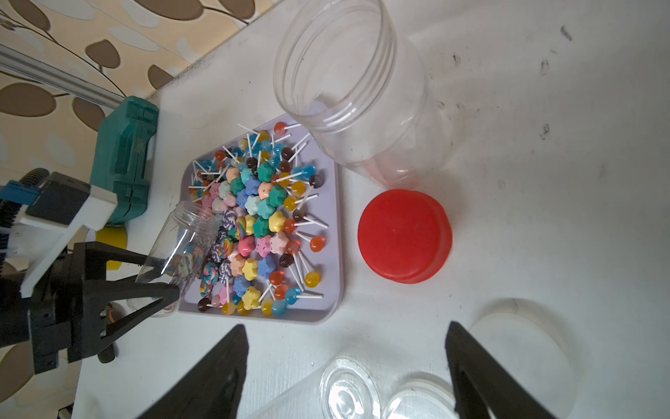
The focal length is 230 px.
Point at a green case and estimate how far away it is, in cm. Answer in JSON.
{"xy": [126, 130], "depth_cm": 48.5}
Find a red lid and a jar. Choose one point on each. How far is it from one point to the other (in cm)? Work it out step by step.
Red lid: at (403, 224), depth ≈ 17.0 cm
Jar: at (173, 265), depth ≈ 29.1 cm
Difference across the image ≈ 26.0 cm
Depth difference = 29.1 - 17.0 = 12.1 cm
Straight-line distance = sqrt(difference across the image^2 + depth difference^2) = sqrt(26.0^2 + 12.1^2) = 28.7 cm
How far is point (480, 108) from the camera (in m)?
0.185
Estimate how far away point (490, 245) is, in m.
0.168
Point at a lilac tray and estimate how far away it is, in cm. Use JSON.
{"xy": [310, 310], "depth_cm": 23.4}
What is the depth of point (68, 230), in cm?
22.1
